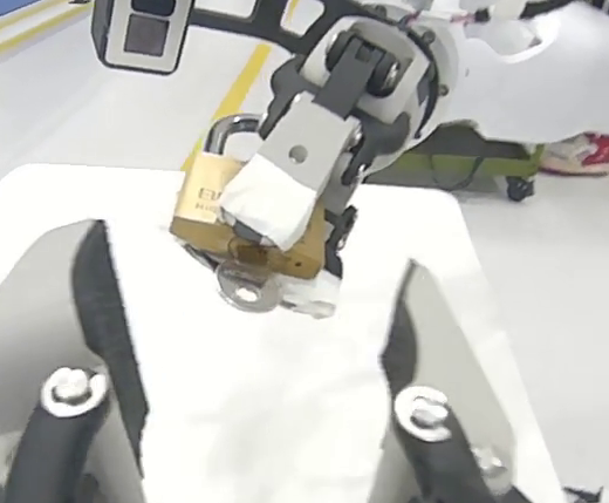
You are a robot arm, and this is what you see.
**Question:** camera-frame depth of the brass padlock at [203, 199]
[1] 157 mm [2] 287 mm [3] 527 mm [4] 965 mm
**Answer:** [1] 157 mm

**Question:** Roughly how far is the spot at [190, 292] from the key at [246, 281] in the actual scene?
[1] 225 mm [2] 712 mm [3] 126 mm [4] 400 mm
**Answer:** [4] 400 mm

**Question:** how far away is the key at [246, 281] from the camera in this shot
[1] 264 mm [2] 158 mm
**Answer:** [2] 158 mm

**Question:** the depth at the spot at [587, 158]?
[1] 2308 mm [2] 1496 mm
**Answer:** [1] 2308 mm

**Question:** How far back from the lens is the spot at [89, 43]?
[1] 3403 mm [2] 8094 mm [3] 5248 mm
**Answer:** [1] 3403 mm

